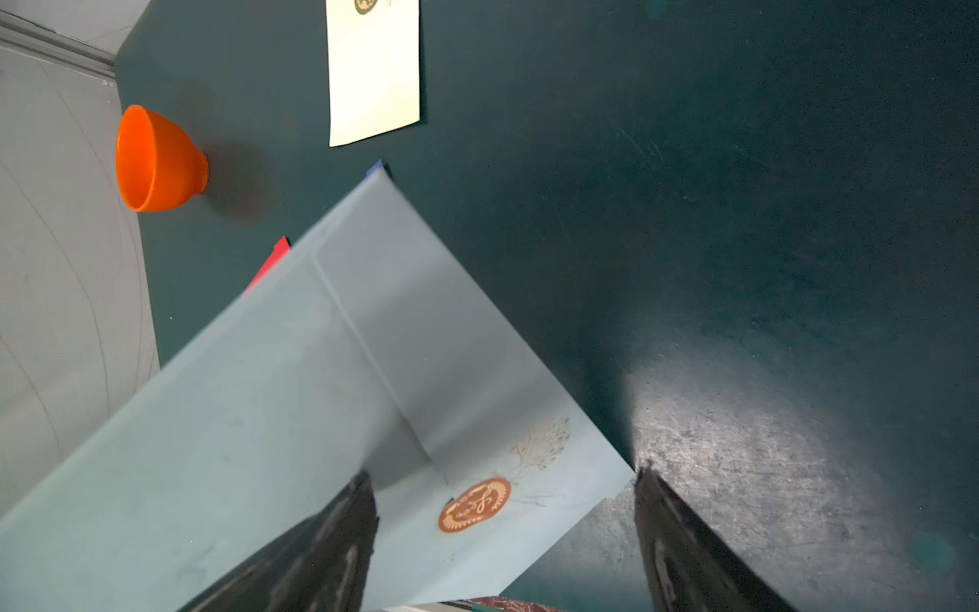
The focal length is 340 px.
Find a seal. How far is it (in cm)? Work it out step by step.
Pixel: (474, 505)
Opposite edges: (440, 529), (510, 484)
Size in pixels = sqrt((510 - 440)**2 + (529 - 484)**2) = 83 px
Real size ~ 3.2 cm
Distance from the camera = focal length * real size / size in pixels = 340 * 3.2 / 83 = 13.1 cm
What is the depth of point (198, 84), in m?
0.432
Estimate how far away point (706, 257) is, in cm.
18.7
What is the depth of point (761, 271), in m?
0.176
